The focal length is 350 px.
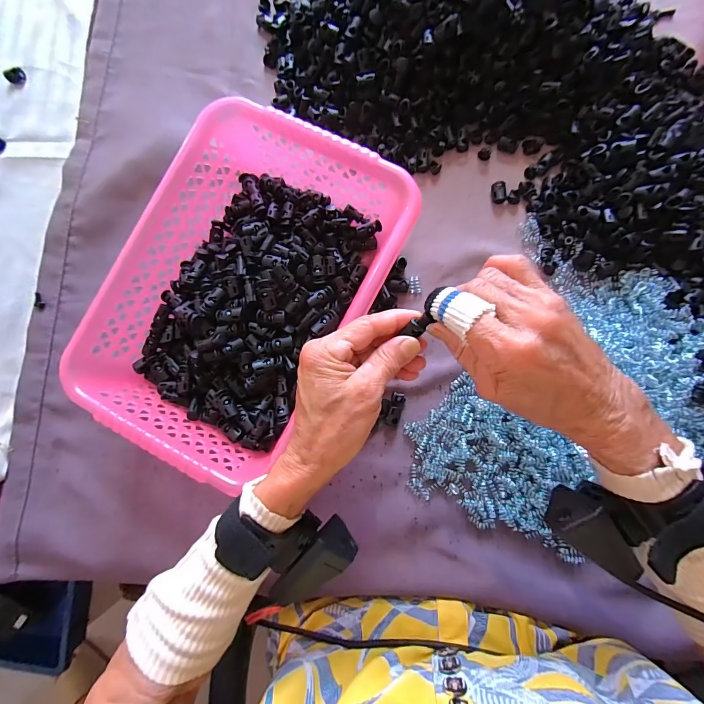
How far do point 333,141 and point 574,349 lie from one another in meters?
0.261

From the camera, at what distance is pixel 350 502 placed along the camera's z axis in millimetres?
350

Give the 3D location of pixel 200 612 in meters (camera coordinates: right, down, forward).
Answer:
(-0.098, 0.169, 0.227)

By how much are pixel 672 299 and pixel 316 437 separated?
34.5cm

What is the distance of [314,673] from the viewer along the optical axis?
0.857ft

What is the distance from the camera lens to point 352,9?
1.124ft

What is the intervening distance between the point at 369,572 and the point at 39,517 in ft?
1.154

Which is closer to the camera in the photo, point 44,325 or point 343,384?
point 343,384

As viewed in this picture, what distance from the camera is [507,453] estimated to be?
0.335 metres

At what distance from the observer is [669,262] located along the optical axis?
326 mm

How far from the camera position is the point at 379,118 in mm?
373

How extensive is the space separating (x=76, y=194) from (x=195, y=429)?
0.303m

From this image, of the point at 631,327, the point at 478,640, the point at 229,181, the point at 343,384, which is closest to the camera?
the point at 343,384

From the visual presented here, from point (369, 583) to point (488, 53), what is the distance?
1.695 ft

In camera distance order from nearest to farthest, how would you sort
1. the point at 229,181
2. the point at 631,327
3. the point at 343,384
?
the point at 343,384 < the point at 631,327 < the point at 229,181

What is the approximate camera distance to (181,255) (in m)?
0.352

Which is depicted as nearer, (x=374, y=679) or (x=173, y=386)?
(x=374, y=679)

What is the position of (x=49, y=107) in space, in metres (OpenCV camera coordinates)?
(-0.365, -0.295, 0.422)

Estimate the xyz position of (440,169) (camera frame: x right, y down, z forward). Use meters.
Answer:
(0.094, -0.194, 0.372)

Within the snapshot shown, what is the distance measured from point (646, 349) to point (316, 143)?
1.147 ft

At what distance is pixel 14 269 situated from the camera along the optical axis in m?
0.400

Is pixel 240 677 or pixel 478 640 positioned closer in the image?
pixel 478 640

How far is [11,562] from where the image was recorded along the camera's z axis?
36.3 cm
